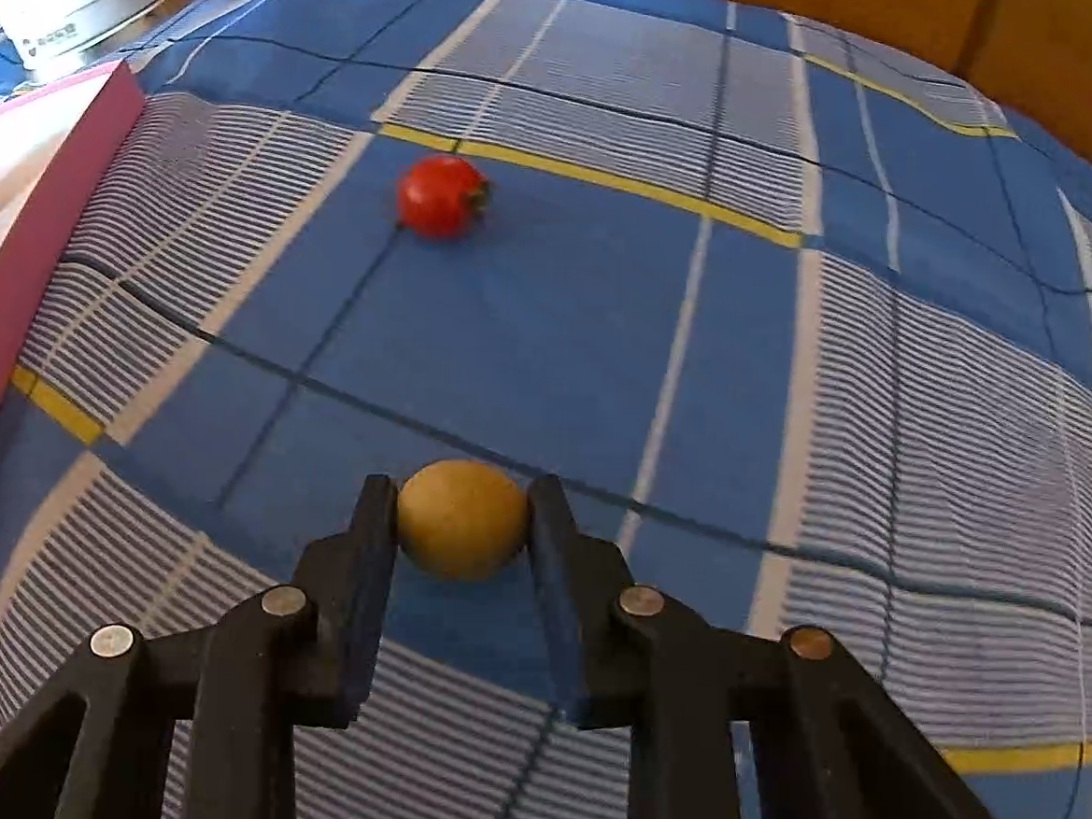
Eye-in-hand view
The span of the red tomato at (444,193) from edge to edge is three centimetres.
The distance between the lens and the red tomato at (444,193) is seventeen centimetres.
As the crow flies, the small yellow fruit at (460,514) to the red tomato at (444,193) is ten centimetres.
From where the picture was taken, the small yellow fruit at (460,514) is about eleven centimetres away.
